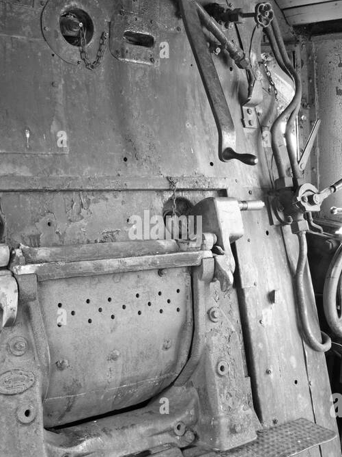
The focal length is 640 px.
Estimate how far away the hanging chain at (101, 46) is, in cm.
284.2
